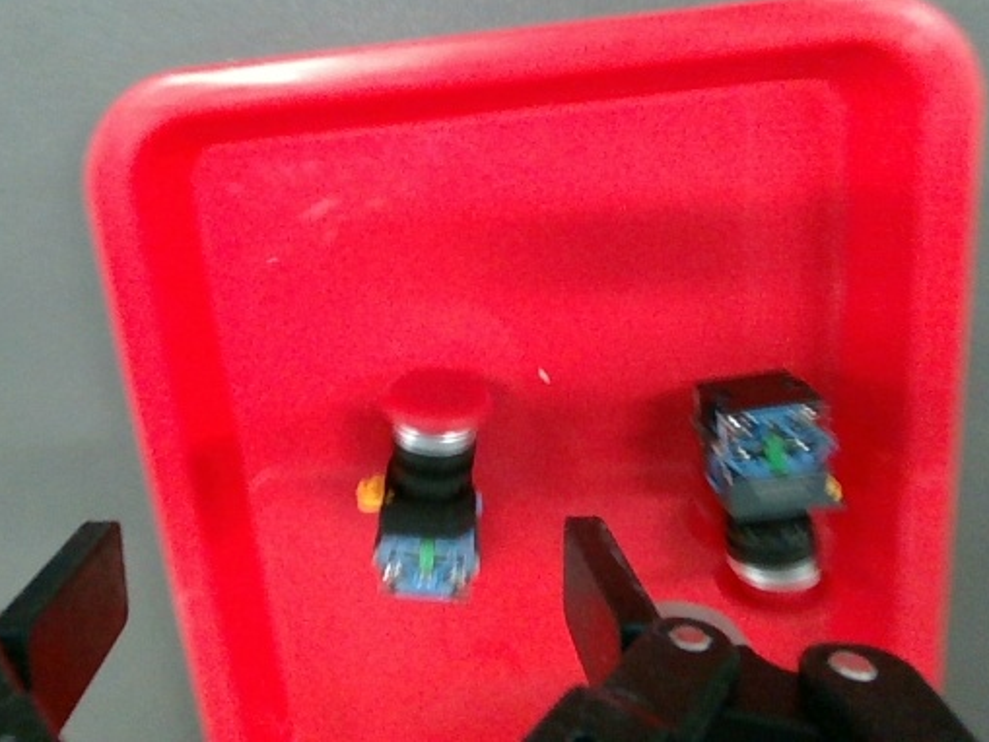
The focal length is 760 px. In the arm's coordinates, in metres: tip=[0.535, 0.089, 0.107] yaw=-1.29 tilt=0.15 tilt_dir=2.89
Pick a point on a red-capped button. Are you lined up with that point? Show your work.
Red-capped button: at (430, 401)
Going straight down, the gripper lands at: (388, 397)
Gap right in the image ≈ 0.016 m
Gap up in the image ≈ 0.000 m
Image right, in the arm's axes = (cos(yaw), sin(yaw)) = (cos(-1.29), sin(-1.29)) = (0.277, -0.961)
Image up, in the arm's axes = (-sin(yaw), cos(yaw)) = (0.961, 0.277)
Move = gap right * image right + gap up * image up = 0.016 * (0.277, -0.961) + 0.000 * (0.961, 0.277) = (0.004, -0.015) m
New position = tip + move = (0.535, 0.089) + (0.004, -0.015) = (0.539, 0.074) m
Length of the move = sqrt(0.004^2 + (-0.015)^2) = 0.016 m
Lined up (within 0.02 m)? 0.016 < 0.02, so yes
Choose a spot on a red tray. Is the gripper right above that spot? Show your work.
Red tray: at (603, 216)
Going straight down, the gripper lands at: (388, 397)
Gap right in the image ≈ 0.073 m
Gap up in the image ≈ 0.062 m
Image right, in the arm's axes = (cos(yaw), sin(yaw)) = (cos(-1.29), sin(-1.29)) = (0.277, -0.961)
Image up, in the arm's axes = (-sin(yaw), cos(yaw)) = (0.961, 0.277)
Move = gap right * image right + gap up * image up = 0.073 * (0.277, -0.961) + 0.062 * (0.961, 0.277) = (0.080, -0.053) m
New position = tip + move = (0.535, 0.089) + (0.080, -0.053) = (0.615, 0.036) m
Length of the move = sqrt(0.080^2 + (-0.053)^2) = 0.096 m
Lined up (within 0.02 m)? 0.096 >= 0.02, so no
